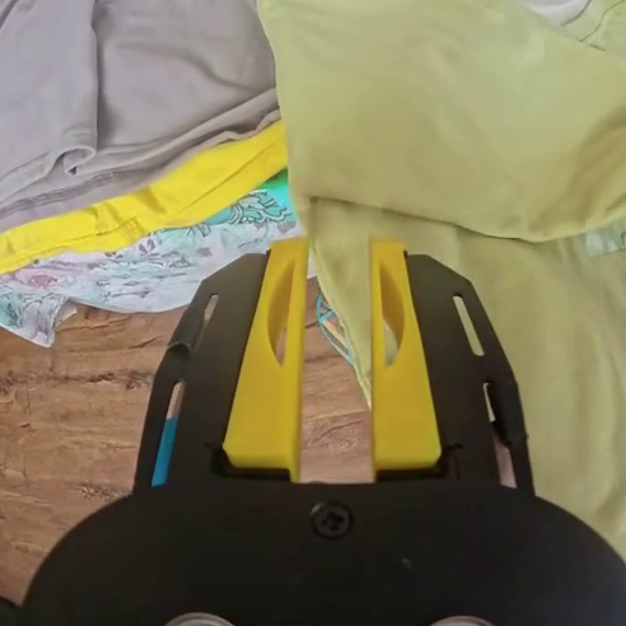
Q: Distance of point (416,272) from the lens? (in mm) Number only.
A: 102
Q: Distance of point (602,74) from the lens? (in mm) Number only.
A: 239
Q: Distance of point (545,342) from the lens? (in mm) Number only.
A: 203
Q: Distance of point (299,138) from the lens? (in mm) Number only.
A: 205
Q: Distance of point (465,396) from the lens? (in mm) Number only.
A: 73
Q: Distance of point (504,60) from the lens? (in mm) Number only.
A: 232
